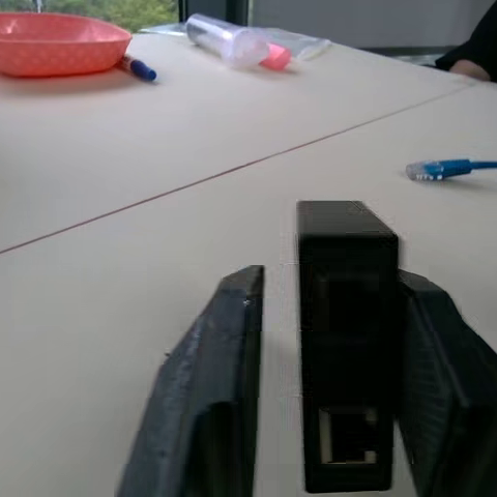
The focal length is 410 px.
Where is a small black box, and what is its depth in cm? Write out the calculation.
Pixel: (348, 342)
Edges: (300, 347), (399, 344)
Apparent size = sqrt((399 - 300)^2 + (347 - 344)^2) = 99 px
Actual size ≈ 1.9 cm
Depth = focal length * actual size / apparent size = 410 * 1.9 / 99 = 7.9 cm
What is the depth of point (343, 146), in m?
0.322
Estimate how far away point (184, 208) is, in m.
0.223
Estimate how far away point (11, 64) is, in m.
0.375
